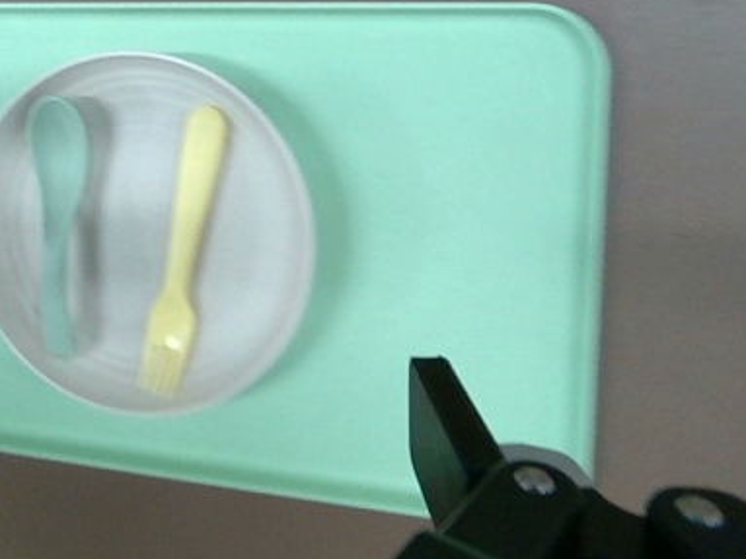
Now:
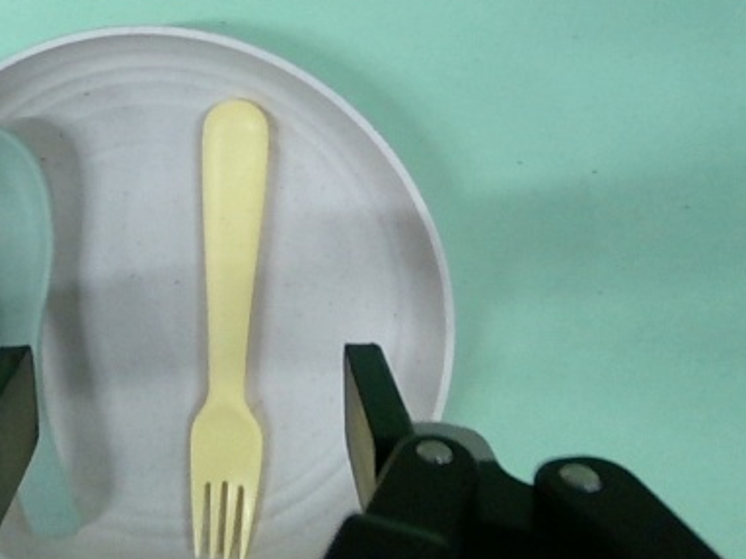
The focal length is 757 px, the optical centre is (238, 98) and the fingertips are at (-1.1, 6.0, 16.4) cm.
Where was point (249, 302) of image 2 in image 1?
[197, 235]
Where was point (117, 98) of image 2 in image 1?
[139, 93]
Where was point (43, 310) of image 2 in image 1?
[74, 217]
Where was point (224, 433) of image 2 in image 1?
[170, 315]
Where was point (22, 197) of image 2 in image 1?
[72, 146]
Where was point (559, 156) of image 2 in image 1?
[408, 175]
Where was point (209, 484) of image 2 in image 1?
[156, 345]
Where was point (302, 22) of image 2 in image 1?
[259, 64]
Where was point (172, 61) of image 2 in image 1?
[174, 76]
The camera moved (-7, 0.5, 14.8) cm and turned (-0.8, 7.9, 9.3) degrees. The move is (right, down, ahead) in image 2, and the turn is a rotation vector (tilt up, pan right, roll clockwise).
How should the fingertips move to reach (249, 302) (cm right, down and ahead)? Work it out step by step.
In image 1: (197, 235)
Lens distortion: small
With the camera's turn undone = (197, 235) rotated by (0.8, -7.9, -9.3) degrees = (114, 240)
Disparity in x = 114 - 249 = -135 px
Pixels from centre = 114 - 238 = -124 px
Depth = (focal length × move right - pixels from centre × move ahead) / disparity = (757 × (-7) - (-124) × 14.8) / (-135) = (-5299 - (-1835.2)) / (-135) = -3463.8 / (-135) = 25.7 cm
Right of the camera = (x - centre x) × depth / focal length = (249 - 238) × 25.7 / 757 = 0.4 cm
Down from the camera = (y - centre y) × depth / focal length = (302 - 98) × 25.7 / 757 = 6.9 cm
Offset = (right, down, depth) - fingertips = (0.4, 6.9, 25.7) - (-1.1, 6.0, 16.4) = (1.5, 0.9, 9.3) cm
Between the fingers? no
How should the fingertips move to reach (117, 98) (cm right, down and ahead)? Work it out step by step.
In image 1: (139, 93)
Lens distortion: small
With the camera's turn undone = (139, 93) rotated by (0.8, -7.9, -9.3) degrees = (30, 107)
Disparity in x = 30 - 117 = -87 px
Pixels from centre = 30 - 238 = -208 px
Depth = (focal length × move right - pixels from centre × move ahead) / disparity = (757 × (-7) - (-208) × 14.8) / (-87) = (-5299 - (-3078.4)) / (-87) = -2220.6 / (-87) = 25.5 cm
Right of the camera = (x - centre x) × depth / focal length = (117 - 238) × 25.5 / 757 = -4.1 cm
Down from the camera = (y - centre y) × depth / focal length = (98 - 98) × 25.5 / 757 = 0.0 cm
Offset = (right, down, depth) - fingertips = (-4.1, 0.0, 25.5) - (-1.1, 6.0, 16.4) = (-3.0, -6.0, 9.1) cm
Between the fingers? no
